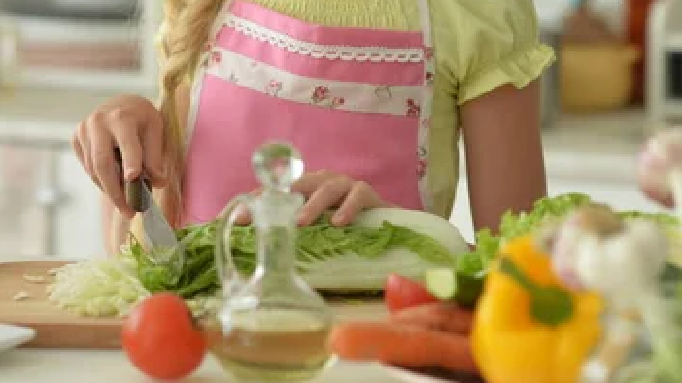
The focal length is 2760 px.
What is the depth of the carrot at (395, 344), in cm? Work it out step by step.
Endpoints: (330, 337), (473, 356)
Real size ≈ 9.5 cm
Size in the image = √((473 - 330)² + (356 - 337)²) = 144 px
Depth = focal length · real size / size in the image = 2760 · 9.5 / 144 = 182.1 cm
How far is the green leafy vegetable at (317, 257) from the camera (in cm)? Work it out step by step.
Endpoints: (133, 267), (468, 246)
Real size ≈ 24.8 cm
Size in the image = √((468 - 133)² + (267 - 246)²) = 336 px
Depth = focal length · real size / size in the image = 2760 · 24.8 / 336 = 203.7 cm
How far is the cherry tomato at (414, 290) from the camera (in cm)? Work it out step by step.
Endpoints: (383, 301), (439, 301)
Real size ≈ 3.8 cm
Size in the image = 439 - 383 = 56 px
Depth = focal length · real size / size in the image = 2760 · 3.8 / 56 = 187.3 cm
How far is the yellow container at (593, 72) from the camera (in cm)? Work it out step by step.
Endpoints: (558, 76), (633, 76)
Real size ≈ 9.3 cm
Size in the image = 633 - 558 = 75 px
Depth = focal length · real size / size in the image = 2760 · 9.3 / 75 = 342.2 cm
